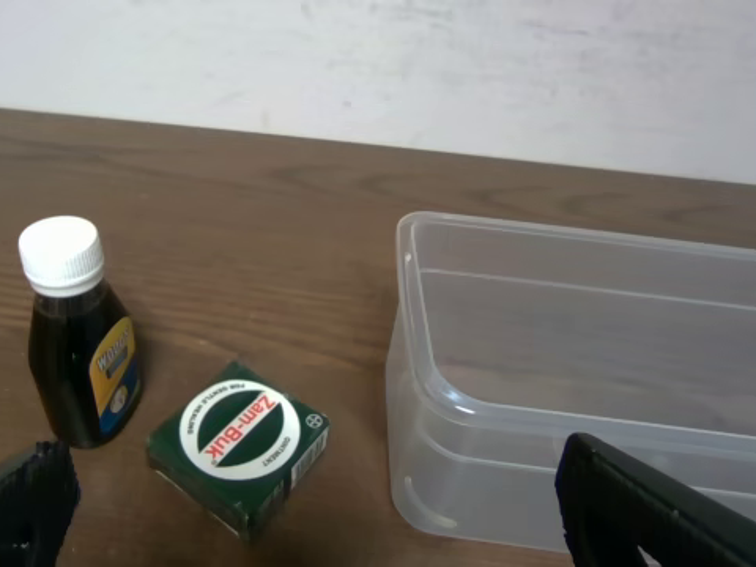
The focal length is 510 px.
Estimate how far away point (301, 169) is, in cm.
52.4
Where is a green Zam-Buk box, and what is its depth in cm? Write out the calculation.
Pixel: (235, 448)
Edges: (194, 498), (279, 390)
Apparent size = sqrt((279 - 194)^2 + (498 - 390)^2) = 137 px
Actual size ≈ 6.3 cm
Depth = focal length * actual size / apparent size = 510 * 6.3 / 137 = 23.5 cm
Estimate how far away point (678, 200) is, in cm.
54.4
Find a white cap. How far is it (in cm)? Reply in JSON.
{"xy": [57, 243], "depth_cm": 20.1}
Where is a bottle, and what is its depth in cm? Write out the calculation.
Pixel: (82, 340)
Edges: (29, 339), (131, 321)
Apparent size = sqrt((131 - 29)^2 + (339 - 321)^2) = 104 px
Actual size ≈ 4.4 cm
Depth = focal length * actual size / apparent size = 510 * 4.4 / 104 = 21.6 cm
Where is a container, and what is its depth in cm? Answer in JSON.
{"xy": [621, 337], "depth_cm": 31.5}
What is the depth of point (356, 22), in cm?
50.7
